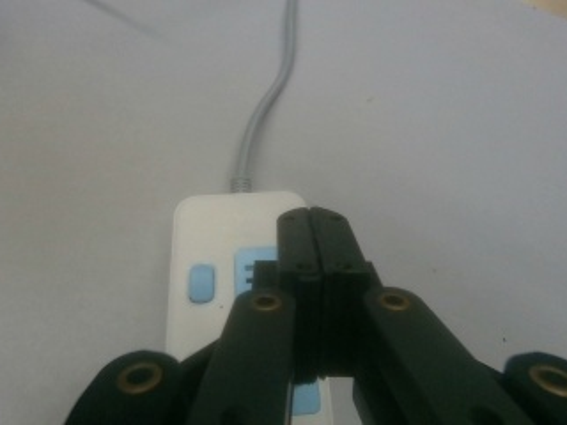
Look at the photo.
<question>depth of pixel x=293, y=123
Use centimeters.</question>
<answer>26.9 centimeters or so.</answer>
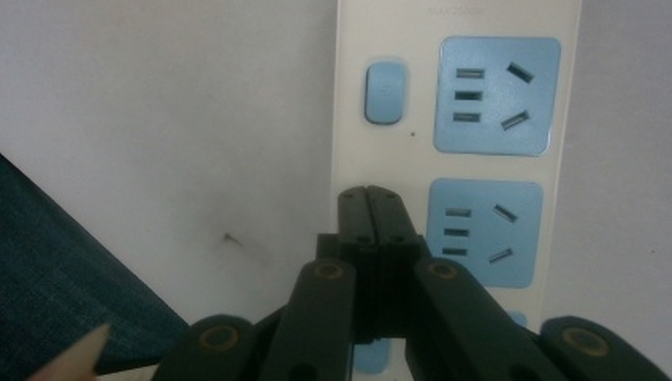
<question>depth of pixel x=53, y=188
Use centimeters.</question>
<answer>15.4 centimeters or so.</answer>
